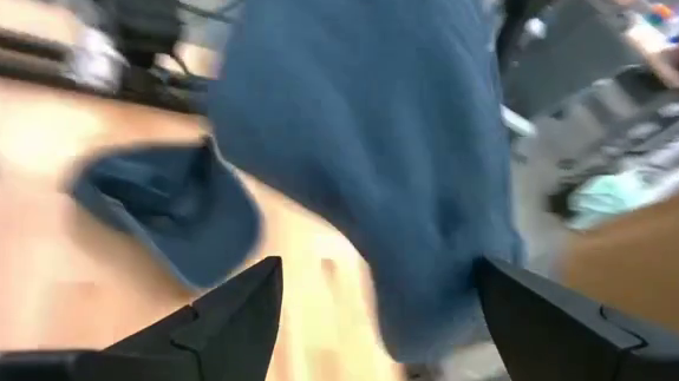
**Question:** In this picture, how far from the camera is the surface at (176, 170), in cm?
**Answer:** Approximately 51.2 cm

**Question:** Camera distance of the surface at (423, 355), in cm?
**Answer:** Approximately 11.7 cm

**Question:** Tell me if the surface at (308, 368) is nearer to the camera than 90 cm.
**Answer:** Yes

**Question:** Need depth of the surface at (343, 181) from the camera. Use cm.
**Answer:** Approximately 10.5 cm

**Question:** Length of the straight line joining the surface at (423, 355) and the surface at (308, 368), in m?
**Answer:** Approximately 0.394 m

